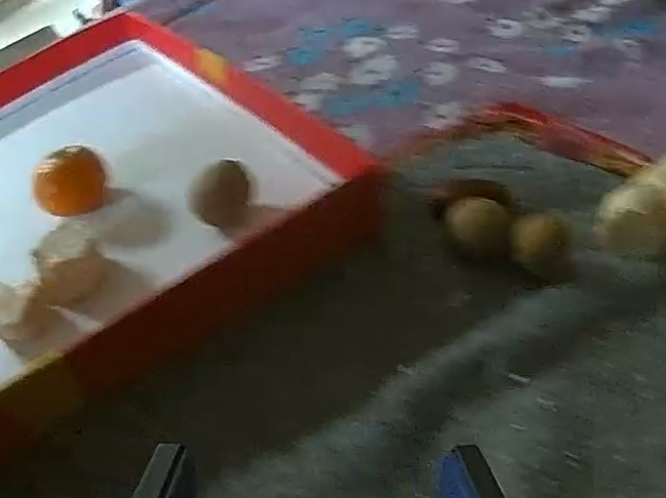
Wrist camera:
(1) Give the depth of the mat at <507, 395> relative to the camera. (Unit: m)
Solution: 0.18 meters
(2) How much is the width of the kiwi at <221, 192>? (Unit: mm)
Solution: 25 millimeters
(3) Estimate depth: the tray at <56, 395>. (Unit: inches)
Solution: 7 inches
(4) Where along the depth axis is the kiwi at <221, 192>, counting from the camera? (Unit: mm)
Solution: 231 millimeters
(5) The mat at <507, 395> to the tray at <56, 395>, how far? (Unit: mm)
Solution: 139 millimeters
